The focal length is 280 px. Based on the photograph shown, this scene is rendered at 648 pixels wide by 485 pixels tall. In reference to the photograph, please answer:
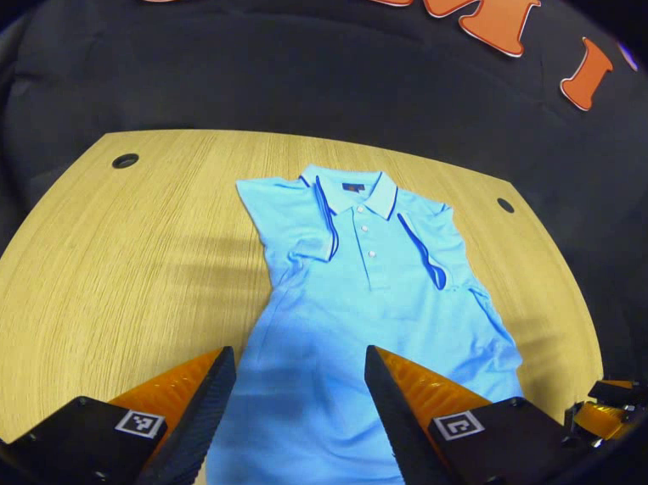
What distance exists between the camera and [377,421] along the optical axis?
0.208 metres

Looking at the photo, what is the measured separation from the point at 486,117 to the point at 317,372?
0.658 m

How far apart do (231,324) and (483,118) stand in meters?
0.673

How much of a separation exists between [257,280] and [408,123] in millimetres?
494

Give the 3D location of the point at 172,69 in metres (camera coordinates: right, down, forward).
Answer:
(-0.285, -0.391, 0.366)

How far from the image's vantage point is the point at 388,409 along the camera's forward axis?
9.9 cm

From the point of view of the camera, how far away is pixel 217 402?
10.1 cm

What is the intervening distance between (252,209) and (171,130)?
14.66 inches

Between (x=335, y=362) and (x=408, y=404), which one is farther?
(x=335, y=362)

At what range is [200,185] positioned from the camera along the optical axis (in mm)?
394

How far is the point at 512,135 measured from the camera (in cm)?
51.8

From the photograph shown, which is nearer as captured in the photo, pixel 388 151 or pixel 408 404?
pixel 408 404

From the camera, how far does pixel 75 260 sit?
24.6 centimetres

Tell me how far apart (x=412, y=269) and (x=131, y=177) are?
489mm

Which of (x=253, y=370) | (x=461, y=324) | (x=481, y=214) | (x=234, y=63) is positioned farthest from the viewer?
(x=481, y=214)

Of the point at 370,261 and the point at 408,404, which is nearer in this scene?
the point at 408,404

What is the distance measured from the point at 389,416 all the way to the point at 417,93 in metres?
0.580

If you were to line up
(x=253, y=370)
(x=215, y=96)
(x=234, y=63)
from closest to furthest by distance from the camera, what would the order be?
(x=253, y=370)
(x=234, y=63)
(x=215, y=96)

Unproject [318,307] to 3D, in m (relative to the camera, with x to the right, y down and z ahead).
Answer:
(-0.005, 0.080, 0.286)

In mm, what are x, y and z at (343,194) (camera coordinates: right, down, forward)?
(32, -86, 425)

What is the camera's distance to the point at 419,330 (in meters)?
0.293

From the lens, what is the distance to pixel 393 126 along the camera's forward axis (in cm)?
53.9

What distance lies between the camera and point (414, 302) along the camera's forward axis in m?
0.320
